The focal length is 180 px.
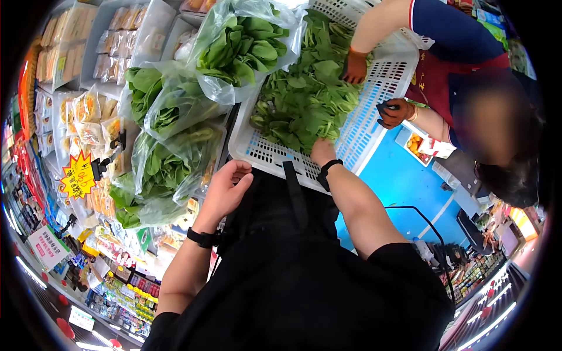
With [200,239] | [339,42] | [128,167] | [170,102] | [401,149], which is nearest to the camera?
[170,102]

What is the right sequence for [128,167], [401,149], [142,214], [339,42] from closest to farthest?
1. [142,214]
2. [128,167]
3. [339,42]
4. [401,149]

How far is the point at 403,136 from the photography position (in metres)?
1.365

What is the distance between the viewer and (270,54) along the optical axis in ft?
1.010

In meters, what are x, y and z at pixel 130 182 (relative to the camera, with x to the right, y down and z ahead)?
(-0.425, 0.041, 0.392)

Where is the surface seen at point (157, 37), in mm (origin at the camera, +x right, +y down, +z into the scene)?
(-328, -363, 310)

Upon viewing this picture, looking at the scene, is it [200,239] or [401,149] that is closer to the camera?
[200,239]

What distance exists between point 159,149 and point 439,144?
1.937 meters

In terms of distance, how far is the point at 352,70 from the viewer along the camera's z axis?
1.518ft

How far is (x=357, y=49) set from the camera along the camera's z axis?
15.70 inches

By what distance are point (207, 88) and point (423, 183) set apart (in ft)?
8.212

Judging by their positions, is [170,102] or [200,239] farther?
[200,239]

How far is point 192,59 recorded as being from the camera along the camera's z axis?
0.256m

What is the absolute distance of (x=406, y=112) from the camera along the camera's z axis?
39.6 centimetres

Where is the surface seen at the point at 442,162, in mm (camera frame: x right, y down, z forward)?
(1874, -71, 1369)

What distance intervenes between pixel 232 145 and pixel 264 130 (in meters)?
0.278

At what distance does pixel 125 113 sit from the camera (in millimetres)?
330

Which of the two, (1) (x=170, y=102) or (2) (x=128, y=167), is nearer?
(1) (x=170, y=102)

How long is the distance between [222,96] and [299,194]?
1.013ft

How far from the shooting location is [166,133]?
0.319 m

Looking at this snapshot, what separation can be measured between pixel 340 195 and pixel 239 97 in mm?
336

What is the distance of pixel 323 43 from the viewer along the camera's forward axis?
1.710 ft

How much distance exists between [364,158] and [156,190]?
0.657 meters
